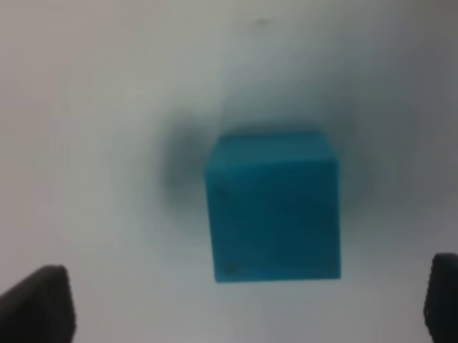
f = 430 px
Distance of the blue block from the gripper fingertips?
About 2.9 cm.
